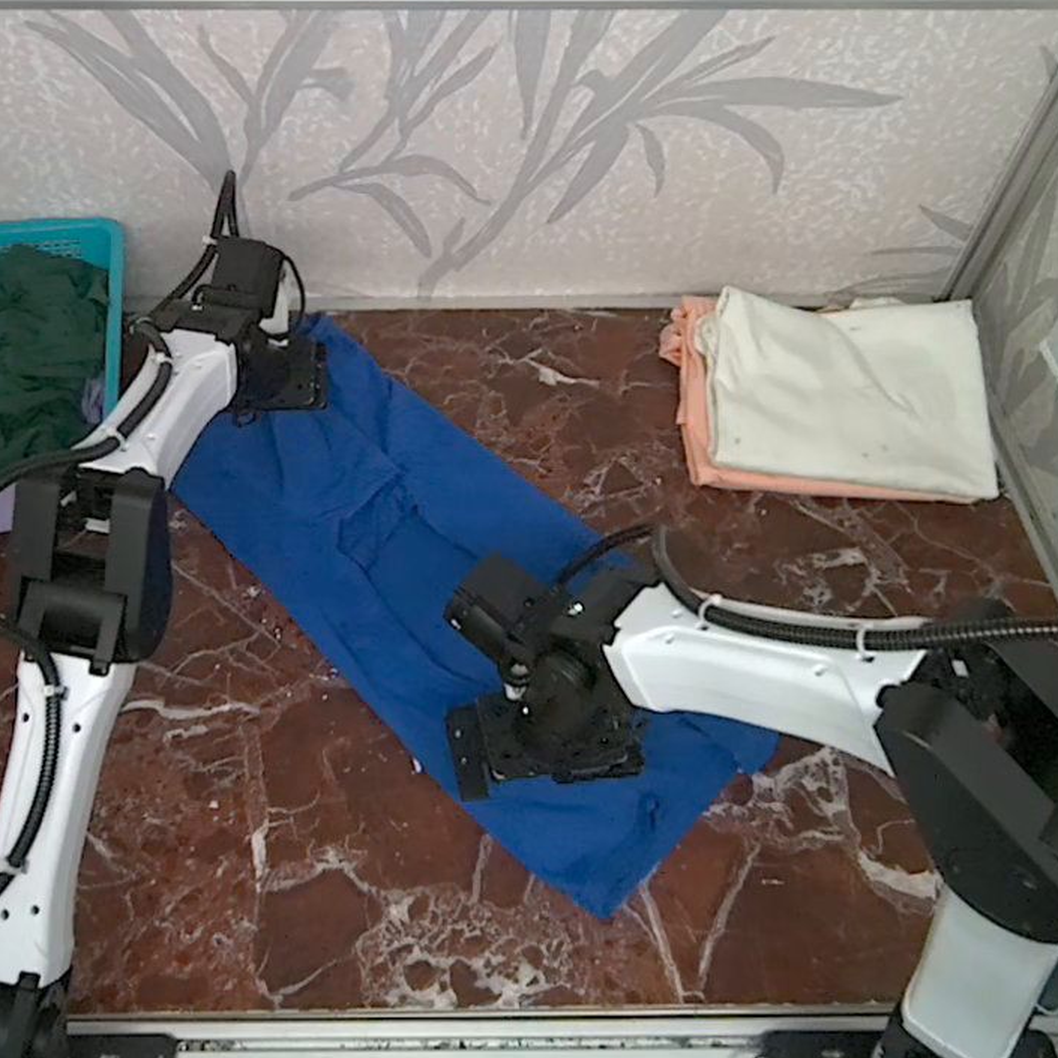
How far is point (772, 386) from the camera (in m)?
1.111
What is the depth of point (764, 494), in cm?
108.0
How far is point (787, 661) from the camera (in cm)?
55.5
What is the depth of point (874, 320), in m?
1.161
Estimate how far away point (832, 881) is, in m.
0.846
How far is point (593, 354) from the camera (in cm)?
120.9
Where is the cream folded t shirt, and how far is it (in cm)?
(878, 398), 109.9 cm
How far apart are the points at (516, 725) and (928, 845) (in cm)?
33.6
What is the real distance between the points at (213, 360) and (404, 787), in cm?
37.5
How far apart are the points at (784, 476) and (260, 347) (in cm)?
51.8
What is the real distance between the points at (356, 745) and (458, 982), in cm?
19.5
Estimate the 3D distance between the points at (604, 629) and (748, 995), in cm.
35.7
